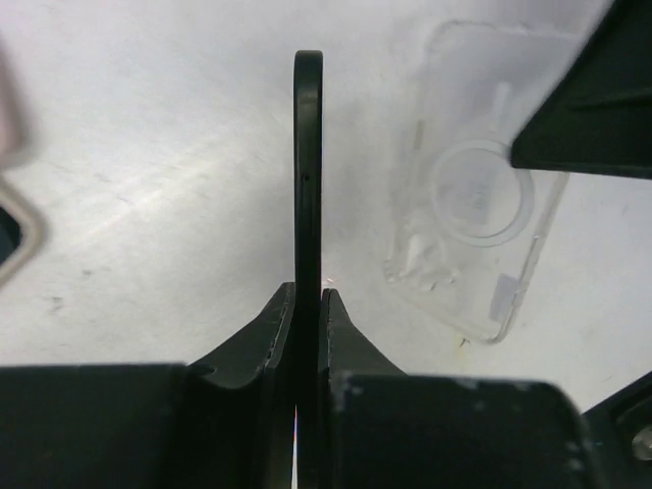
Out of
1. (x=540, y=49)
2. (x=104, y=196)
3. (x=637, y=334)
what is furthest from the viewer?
(x=637, y=334)

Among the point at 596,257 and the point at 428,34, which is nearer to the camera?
the point at 428,34

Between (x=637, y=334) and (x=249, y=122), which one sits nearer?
(x=249, y=122)

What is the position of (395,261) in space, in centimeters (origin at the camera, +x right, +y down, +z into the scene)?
(4.7, 0.8, 26.1)

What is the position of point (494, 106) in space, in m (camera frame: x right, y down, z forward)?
(0.109, -0.091, 0.255)

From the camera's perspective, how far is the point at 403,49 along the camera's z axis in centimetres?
24.1

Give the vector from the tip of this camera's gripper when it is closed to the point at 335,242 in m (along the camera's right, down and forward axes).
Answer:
(0.012, -0.021, 0.103)

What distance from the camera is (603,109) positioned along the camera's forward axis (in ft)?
0.424

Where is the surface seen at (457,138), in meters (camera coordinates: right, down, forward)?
(0.085, -0.071, 0.254)

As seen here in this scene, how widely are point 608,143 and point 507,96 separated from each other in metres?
0.144

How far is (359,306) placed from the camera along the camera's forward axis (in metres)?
0.262

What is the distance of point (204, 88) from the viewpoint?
0.228m

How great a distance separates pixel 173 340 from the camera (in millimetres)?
247

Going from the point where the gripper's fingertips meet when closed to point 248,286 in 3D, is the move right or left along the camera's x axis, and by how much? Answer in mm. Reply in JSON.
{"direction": "left", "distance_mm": 42}

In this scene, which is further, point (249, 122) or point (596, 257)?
point (596, 257)

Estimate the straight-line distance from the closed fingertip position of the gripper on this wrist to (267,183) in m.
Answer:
0.111

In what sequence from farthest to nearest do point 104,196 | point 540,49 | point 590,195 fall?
point 590,195 > point 540,49 > point 104,196

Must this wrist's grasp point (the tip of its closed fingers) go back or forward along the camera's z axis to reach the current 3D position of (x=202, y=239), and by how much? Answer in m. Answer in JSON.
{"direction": "forward", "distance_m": 0.091}

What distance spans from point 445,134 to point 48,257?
0.819 feet

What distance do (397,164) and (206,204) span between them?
0.120 metres

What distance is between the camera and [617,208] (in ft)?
0.920

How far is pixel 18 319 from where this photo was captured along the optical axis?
232 mm

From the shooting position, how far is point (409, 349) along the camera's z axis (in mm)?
273

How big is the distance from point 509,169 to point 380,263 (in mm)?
106

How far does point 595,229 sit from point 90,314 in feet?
1.111

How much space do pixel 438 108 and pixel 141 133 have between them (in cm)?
17.9

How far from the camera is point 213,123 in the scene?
231 millimetres
